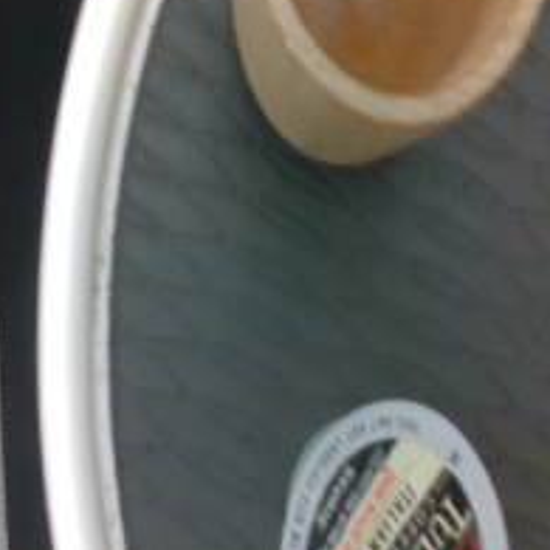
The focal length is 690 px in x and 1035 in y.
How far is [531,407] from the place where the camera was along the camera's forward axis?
0.660 ft

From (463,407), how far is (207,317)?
7.6cm

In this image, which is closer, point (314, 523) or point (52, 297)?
point (314, 523)

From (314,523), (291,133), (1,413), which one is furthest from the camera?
(1,413)

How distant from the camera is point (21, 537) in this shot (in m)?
0.358

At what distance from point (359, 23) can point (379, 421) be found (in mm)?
71

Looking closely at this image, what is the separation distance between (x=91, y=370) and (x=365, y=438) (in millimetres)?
76

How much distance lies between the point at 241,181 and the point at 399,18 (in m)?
0.052

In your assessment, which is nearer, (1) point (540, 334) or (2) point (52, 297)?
(2) point (52, 297)

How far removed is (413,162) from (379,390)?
0.045 m

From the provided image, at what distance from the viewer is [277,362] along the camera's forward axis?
0.638ft

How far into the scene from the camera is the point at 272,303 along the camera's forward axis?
195 millimetres

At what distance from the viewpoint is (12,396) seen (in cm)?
35.9

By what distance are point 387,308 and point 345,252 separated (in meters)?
0.016

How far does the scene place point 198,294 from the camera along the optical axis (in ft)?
0.631

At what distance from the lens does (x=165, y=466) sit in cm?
19.1

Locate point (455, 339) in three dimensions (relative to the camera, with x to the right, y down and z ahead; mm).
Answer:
(52, 13, 200)

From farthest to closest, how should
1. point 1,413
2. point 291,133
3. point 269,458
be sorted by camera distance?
point 1,413 > point 269,458 > point 291,133

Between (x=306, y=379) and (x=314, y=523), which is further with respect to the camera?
(x=306, y=379)

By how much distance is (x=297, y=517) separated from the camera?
15.1 centimetres

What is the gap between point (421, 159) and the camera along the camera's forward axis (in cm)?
19.9

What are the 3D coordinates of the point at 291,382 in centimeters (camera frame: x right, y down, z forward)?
(0.5, 2.0, 19.5)

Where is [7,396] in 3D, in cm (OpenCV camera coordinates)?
(-13.6, 4.1, 35.9)
